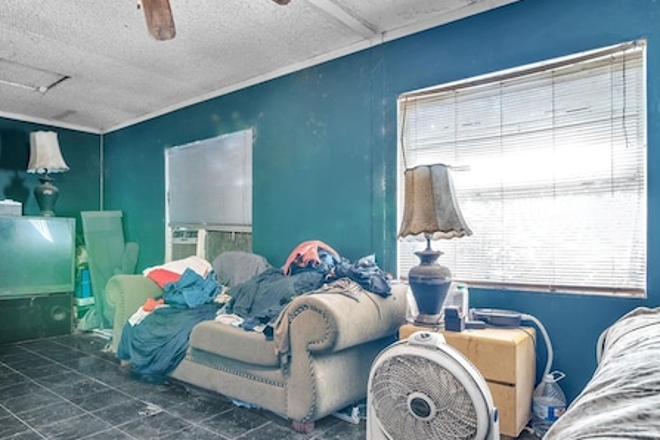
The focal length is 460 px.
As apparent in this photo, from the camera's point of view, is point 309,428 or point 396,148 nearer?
point 309,428

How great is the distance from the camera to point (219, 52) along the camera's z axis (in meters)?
3.46

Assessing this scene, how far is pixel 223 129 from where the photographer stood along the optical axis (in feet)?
14.1

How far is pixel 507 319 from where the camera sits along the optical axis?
247 cm

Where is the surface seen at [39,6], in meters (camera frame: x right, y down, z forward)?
(-1.74, -1.27, 2.67)

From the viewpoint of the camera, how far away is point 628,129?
244cm

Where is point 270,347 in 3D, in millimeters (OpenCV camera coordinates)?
(-330, 703, 2498)

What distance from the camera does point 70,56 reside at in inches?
135

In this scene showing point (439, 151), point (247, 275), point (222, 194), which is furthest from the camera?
point (222, 194)

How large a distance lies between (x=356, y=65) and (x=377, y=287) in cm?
167

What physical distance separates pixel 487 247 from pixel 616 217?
645mm

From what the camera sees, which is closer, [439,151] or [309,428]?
[309,428]

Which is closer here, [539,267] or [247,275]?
[539,267]

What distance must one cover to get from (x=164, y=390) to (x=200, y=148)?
2447 mm

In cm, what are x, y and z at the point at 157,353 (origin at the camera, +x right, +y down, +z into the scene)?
(-119, 92, 304)

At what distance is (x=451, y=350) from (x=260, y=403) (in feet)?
4.05

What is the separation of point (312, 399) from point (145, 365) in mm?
1428

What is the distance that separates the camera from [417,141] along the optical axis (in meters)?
3.12

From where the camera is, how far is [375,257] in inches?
128

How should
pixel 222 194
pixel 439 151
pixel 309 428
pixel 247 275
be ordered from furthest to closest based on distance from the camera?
1. pixel 222 194
2. pixel 247 275
3. pixel 439 151
4. pixel 309 428

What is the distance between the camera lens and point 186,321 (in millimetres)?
3097

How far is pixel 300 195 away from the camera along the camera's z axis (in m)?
3.70

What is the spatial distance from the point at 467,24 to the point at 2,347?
4.56 metres
